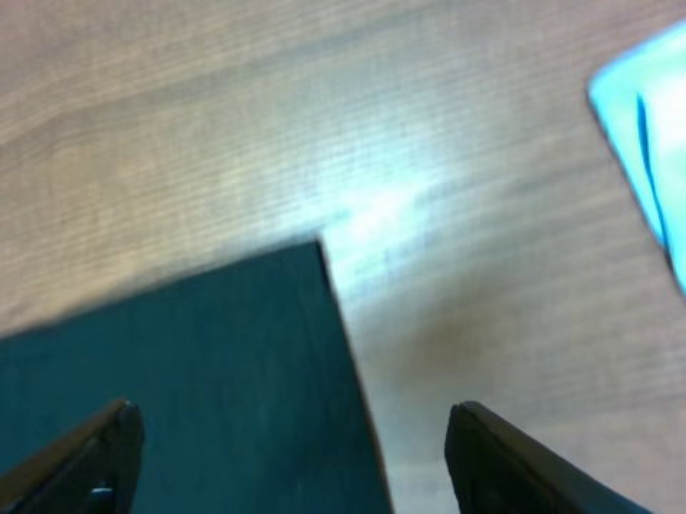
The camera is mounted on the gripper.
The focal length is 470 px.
[request] Before grasping the black fabric at (219, 349), should you move the gripper right?
[reply] no
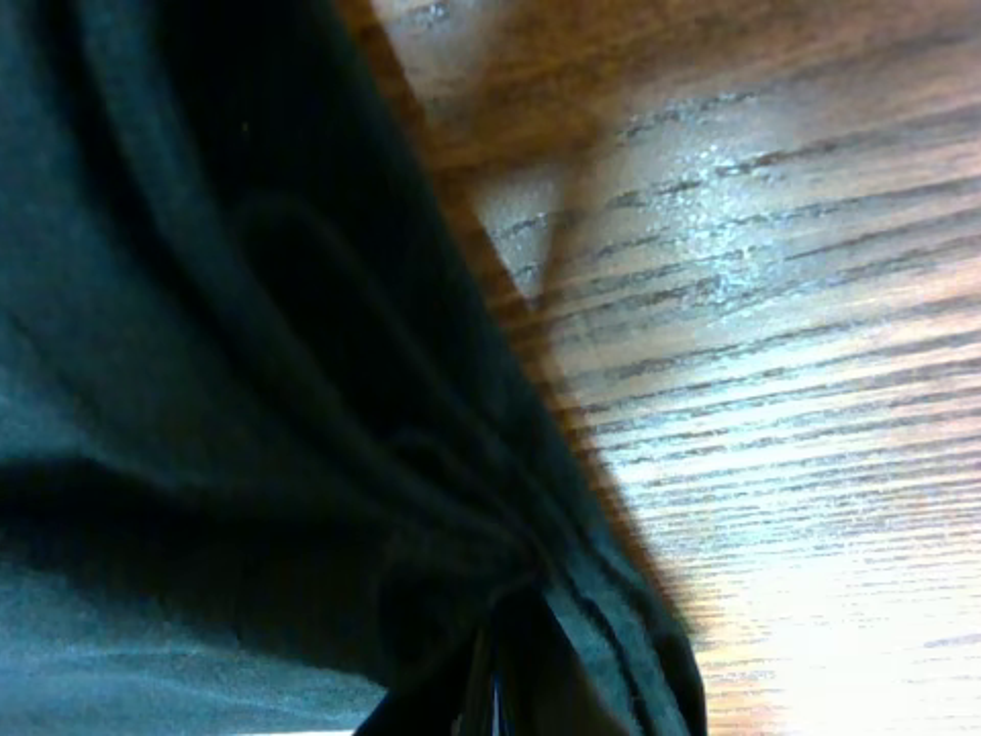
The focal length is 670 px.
[request] Before grasping the gathered black fabric at (223, 518), should you move the gripper right?
[reply] no
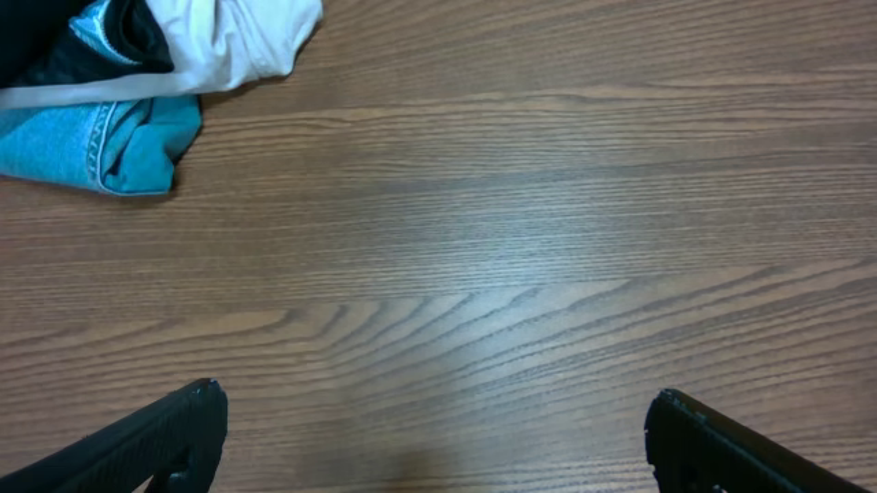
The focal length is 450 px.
[request] Before grasping the black fabric at (71, 63), should you move the gripper right?
[reply] no
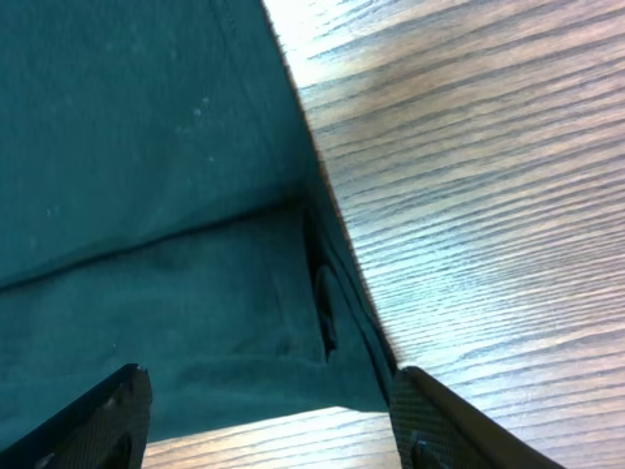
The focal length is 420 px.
[request] Before grasping the gathered black fabric at (98, 227), should you move the gripper right?
[reply] no
